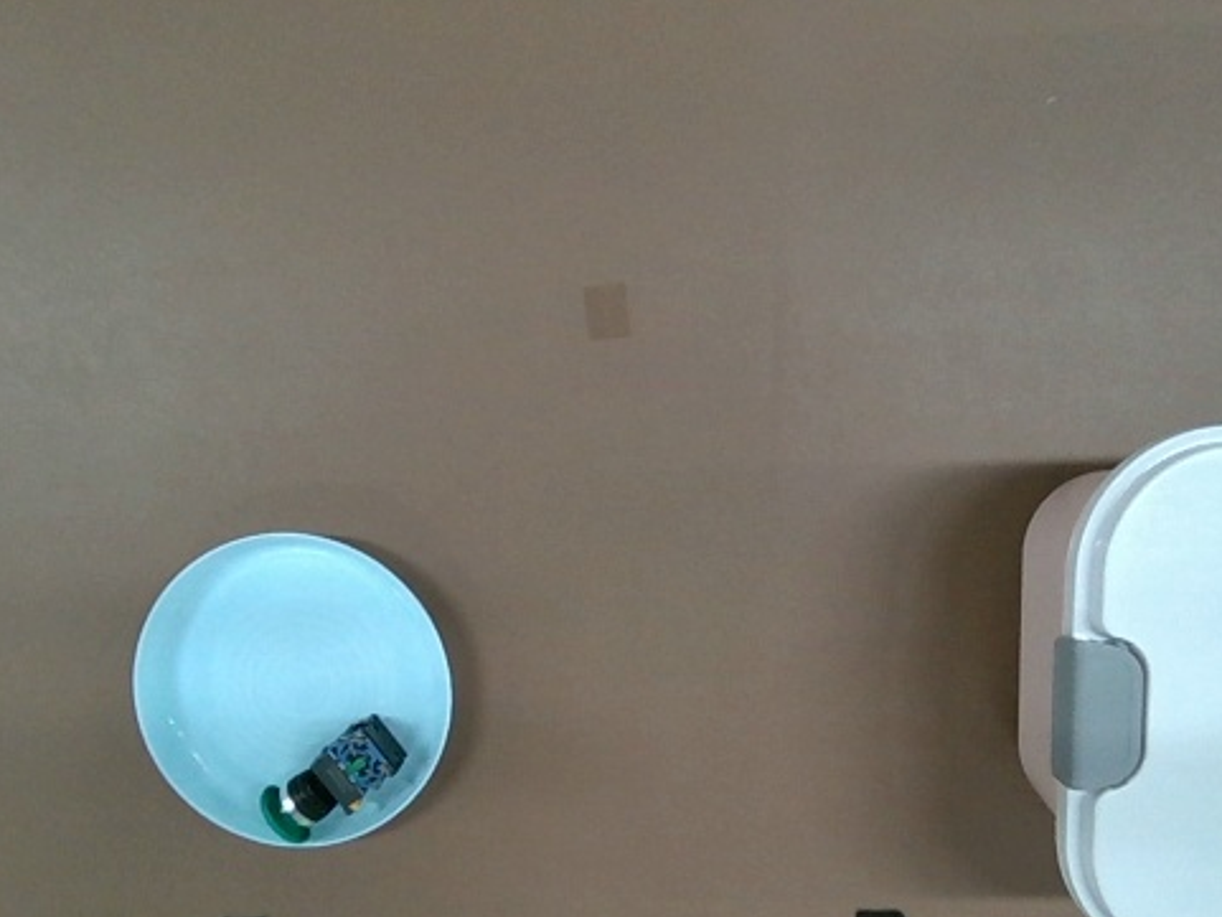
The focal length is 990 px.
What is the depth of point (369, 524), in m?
0.568
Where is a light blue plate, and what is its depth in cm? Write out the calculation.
Position in the image: (283, 638)
Opposite edges: (135, 689), (450, 689)
Apparent span = 450 - 135 = 315 px
Real span: about 18.6 cm
Distance = focal length * real span / apparent span = 990 * 18.6 / 315 = 58.5 cm
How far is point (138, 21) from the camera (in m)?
0.539
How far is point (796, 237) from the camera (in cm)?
53.8
